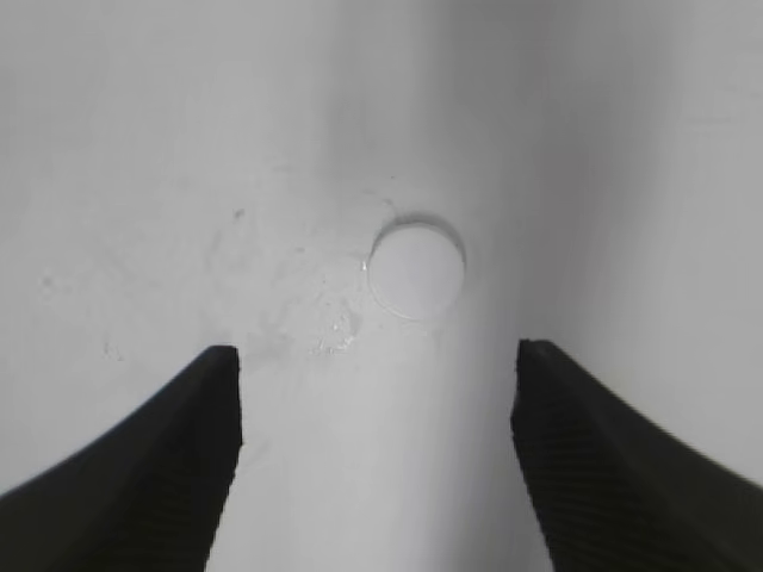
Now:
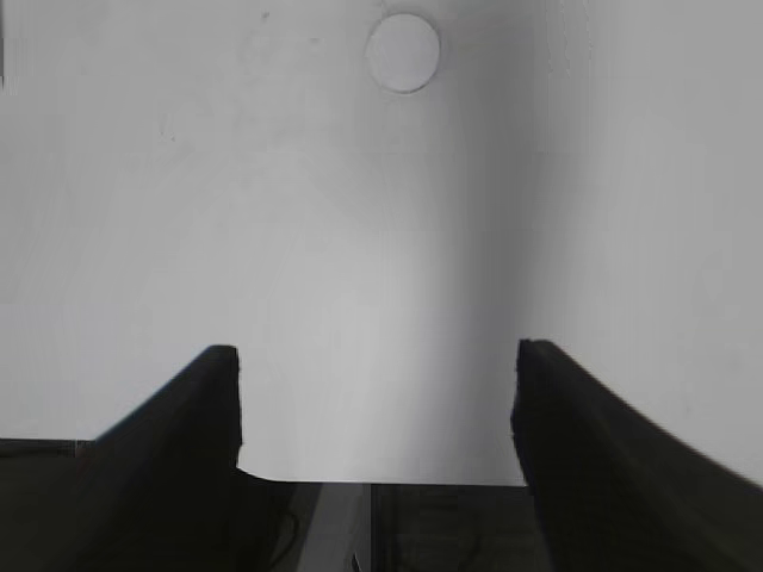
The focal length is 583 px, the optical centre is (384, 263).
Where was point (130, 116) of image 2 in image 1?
[66, 328]
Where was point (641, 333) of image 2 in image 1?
out of view
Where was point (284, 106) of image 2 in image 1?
[260, 327]
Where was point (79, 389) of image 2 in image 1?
out of view
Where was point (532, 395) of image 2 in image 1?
on the gripper
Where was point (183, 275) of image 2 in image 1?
hidden
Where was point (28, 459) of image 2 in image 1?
out of view
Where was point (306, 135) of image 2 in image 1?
[289, 362]
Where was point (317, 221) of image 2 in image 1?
[301, 464]
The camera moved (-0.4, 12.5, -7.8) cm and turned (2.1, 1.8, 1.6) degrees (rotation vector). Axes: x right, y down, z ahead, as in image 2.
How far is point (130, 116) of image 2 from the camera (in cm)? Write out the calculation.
Match in image 1: (66, 328)
Lens distortion: small
Without the rotation = (66, 328) rotated by (-2.1, -1.8, -1.6) degrees = (42, 360)
Shift in y = 360 − 116 = 244 px
Pixels from centre = 360 − 263 = 97 px
Depth = (focal length × move down − pixels from centre × move ahead) / shift = (583 × 12.5 − 97 × (-7.8)) / 244 = (7287.5 − (-756.6)) / 244 = 8044.1 / 244 = 33.0 cm
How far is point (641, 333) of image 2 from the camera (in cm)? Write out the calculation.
Match in image 1: out of view, so can't triangulate
Depth ≈ 33.5 cm
